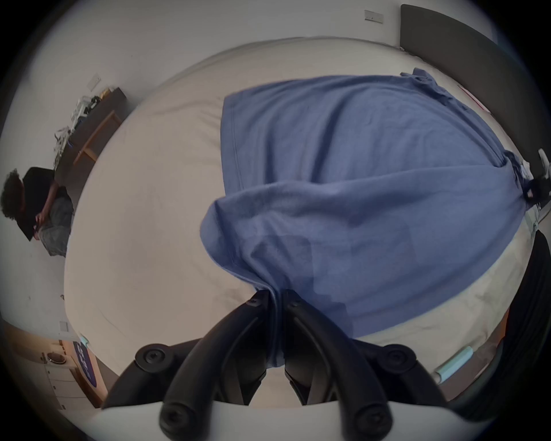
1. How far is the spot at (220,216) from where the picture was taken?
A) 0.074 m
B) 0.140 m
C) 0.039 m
B) 0.140 m
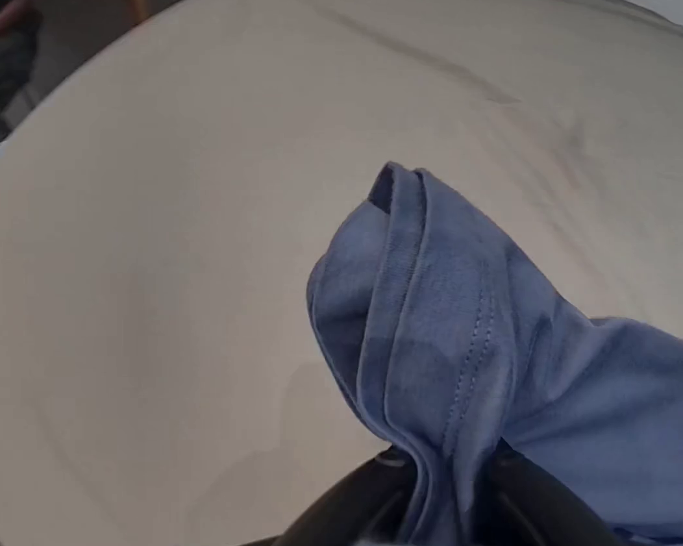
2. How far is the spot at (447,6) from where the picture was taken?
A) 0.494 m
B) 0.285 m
A) 0.494 m
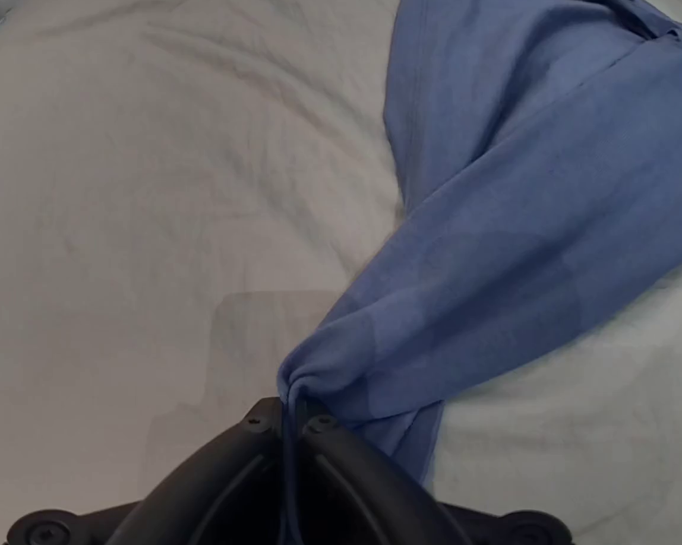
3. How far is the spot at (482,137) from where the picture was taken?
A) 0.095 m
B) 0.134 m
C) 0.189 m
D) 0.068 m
B) 0.134 m
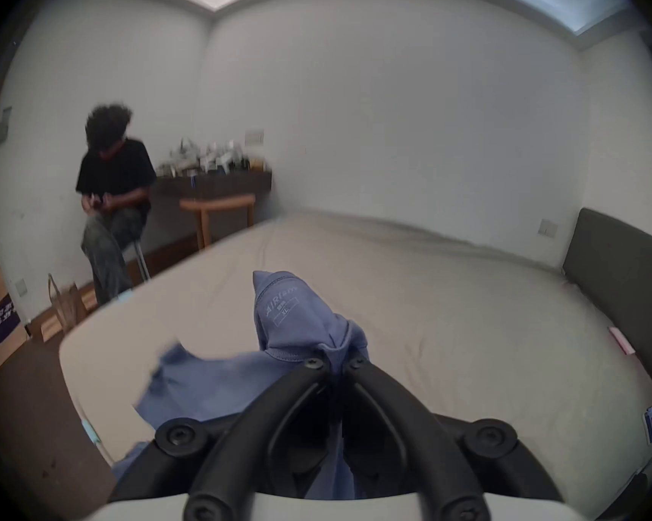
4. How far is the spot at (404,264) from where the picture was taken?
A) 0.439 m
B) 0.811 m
B) 0.811 m
